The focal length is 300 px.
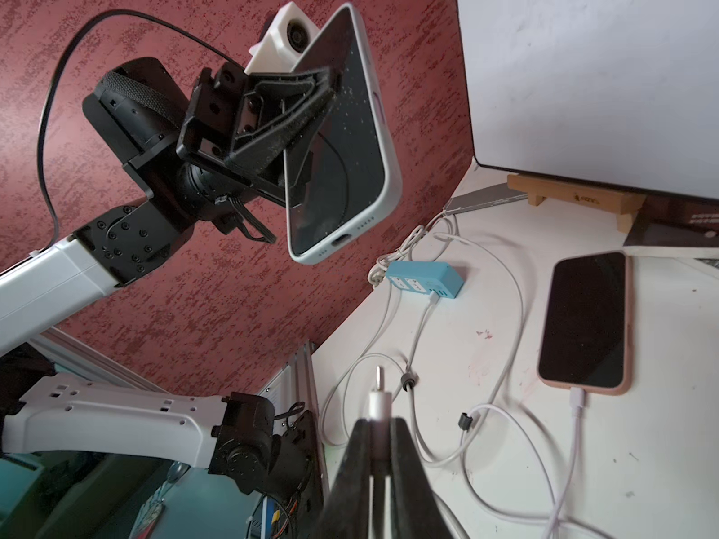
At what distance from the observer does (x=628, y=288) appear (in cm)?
28.1

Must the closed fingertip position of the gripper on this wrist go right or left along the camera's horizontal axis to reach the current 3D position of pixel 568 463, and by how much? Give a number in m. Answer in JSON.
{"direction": "right", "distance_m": 0.166}

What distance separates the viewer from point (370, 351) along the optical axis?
1.757 ft

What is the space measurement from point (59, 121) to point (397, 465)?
2.361ft

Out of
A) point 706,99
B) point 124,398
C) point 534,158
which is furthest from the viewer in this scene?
point 534,158

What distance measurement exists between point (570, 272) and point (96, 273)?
47.3cm

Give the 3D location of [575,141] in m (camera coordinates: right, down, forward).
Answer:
(0.260, -0.143, 0.345)

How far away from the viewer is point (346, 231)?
14.1cm

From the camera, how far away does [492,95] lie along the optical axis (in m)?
0.465

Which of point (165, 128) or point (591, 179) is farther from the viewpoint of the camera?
point (591, 179)

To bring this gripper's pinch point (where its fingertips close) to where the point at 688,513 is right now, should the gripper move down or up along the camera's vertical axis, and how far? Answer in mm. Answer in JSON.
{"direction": "down", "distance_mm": 96}

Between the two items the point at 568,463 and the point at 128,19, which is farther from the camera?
the point at 128,19

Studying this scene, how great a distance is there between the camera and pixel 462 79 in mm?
643

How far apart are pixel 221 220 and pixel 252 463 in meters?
0.273

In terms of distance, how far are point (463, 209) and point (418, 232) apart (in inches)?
4.74

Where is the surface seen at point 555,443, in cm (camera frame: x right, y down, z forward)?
(17.2, 14.1, 25.7)

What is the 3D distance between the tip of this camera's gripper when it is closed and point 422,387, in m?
0.332

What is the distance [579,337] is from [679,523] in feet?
0.450

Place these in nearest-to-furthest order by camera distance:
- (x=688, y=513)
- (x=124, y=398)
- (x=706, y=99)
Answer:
(x=688, y=513)
(x=706, y=99)
(x=124, y=398)

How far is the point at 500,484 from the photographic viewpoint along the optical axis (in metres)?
0.269

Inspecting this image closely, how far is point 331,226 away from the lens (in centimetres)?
14.8

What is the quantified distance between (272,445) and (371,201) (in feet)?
1.304

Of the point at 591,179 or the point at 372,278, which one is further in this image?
the point at 372,278

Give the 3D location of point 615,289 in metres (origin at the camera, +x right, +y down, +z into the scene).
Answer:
(0.257, 0.019, 0.288)

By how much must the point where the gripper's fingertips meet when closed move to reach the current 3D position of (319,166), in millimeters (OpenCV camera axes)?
(-28, -103, 74)

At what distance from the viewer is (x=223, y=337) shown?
698 mm

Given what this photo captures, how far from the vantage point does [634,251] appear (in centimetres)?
28.7
